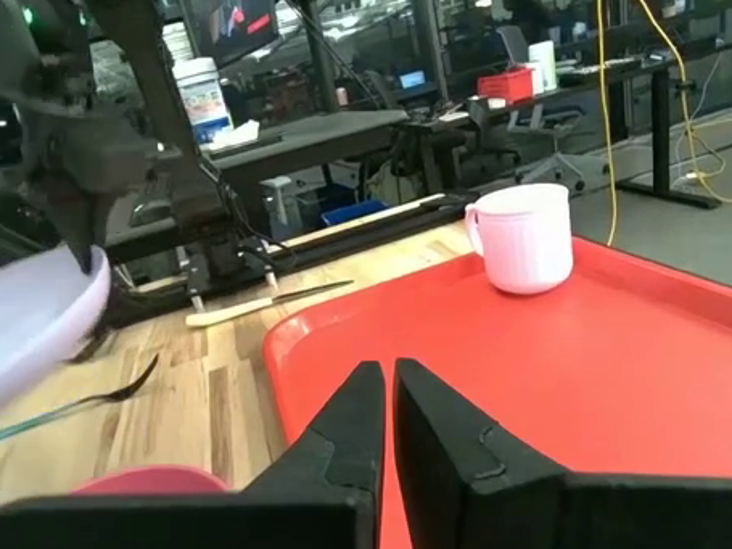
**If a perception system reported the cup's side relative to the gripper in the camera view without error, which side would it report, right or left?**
Right

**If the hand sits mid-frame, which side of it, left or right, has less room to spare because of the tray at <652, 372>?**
Right

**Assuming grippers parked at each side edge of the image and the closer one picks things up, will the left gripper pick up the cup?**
No

